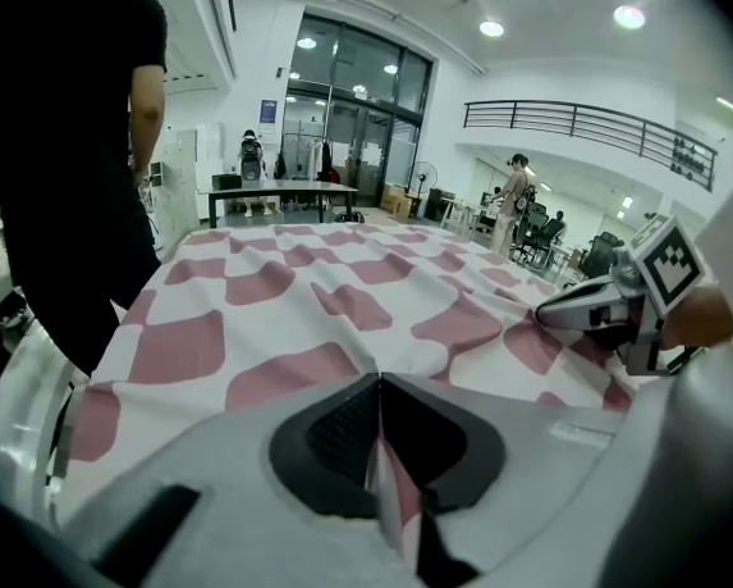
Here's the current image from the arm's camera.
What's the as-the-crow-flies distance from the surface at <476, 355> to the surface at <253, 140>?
360.4 centimeters
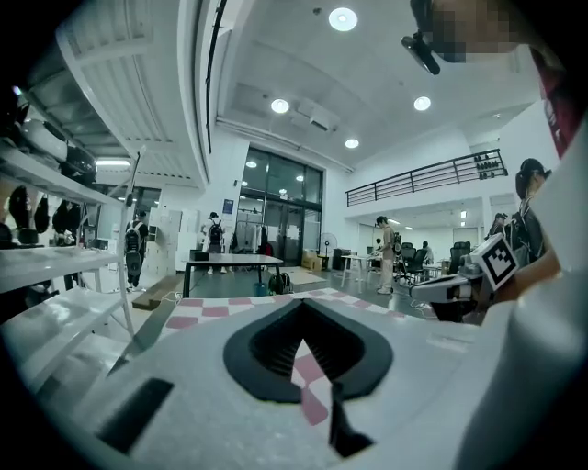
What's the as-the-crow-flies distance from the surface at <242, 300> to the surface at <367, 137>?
654.3 centimeters
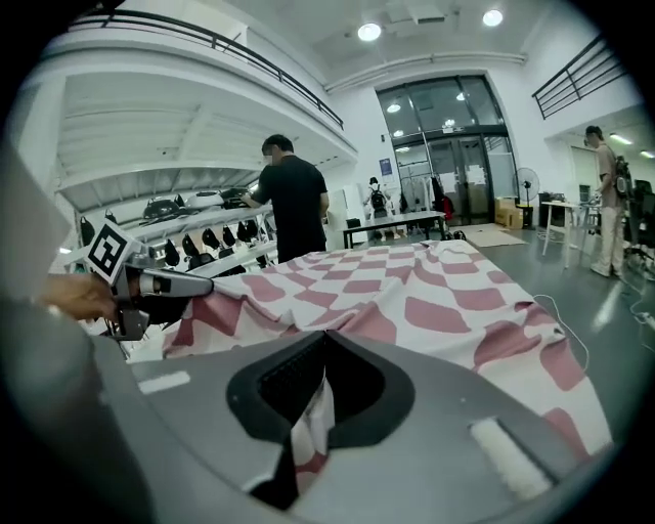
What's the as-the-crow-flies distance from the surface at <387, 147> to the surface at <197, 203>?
445.4 centimeters
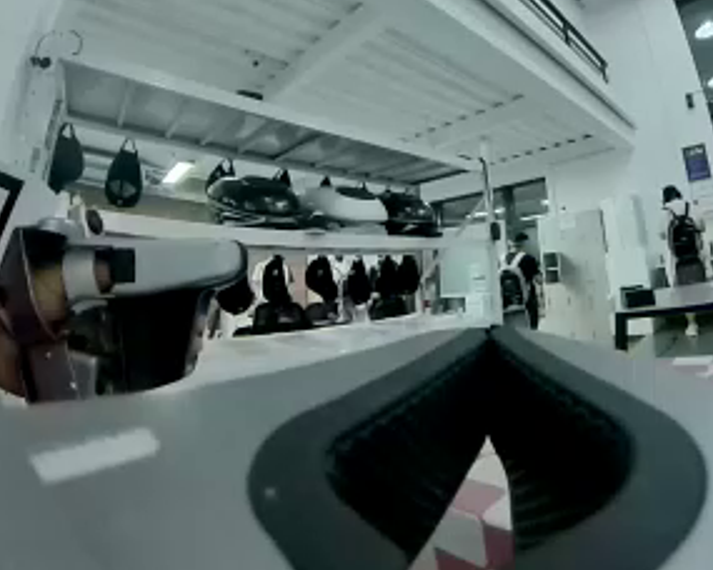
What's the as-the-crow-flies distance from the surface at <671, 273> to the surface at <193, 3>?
461.1 centimeters
